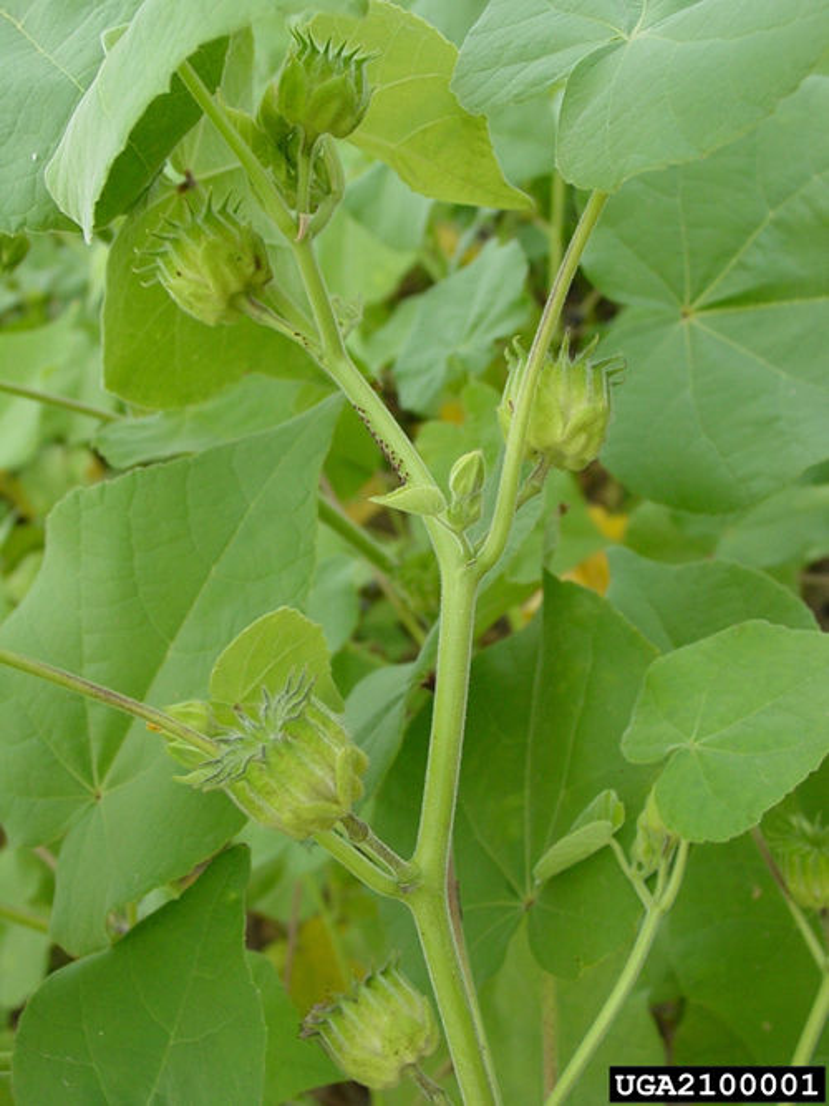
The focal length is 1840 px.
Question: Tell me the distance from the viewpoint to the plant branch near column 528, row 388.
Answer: 0.286 m

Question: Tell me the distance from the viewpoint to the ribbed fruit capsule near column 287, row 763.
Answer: 0.268 m

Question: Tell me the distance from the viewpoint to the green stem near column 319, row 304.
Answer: 0.300 m

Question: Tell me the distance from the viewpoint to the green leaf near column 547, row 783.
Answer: 0.365 m

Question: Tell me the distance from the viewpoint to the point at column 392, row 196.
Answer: 0.479 m

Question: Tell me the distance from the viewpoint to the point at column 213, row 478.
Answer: 0.342 m

